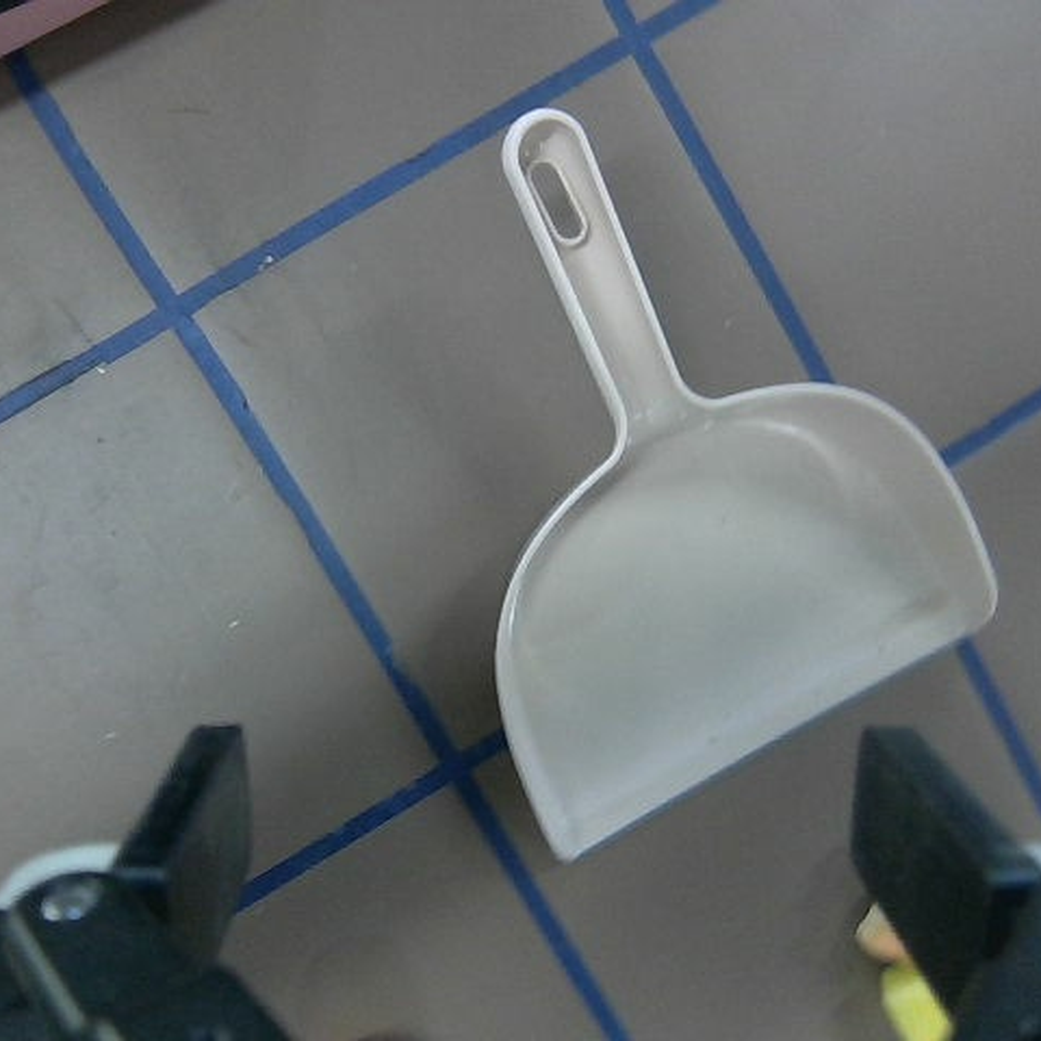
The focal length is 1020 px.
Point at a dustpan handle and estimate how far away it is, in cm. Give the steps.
Location: (551, 163)
Edge pixels: (527, 113), (662, 426)
Span in pixels = √((662 - 527)² + (426 - 113)²) = 341 px
Actual span ≈ 14.3 cm
Distance from the camera = focal length × actual span / span in pixels = 1020 × 14.3 / 341 = 42.8 cm
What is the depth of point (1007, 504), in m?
0.48
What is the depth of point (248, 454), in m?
0.46
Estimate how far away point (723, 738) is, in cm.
45.0
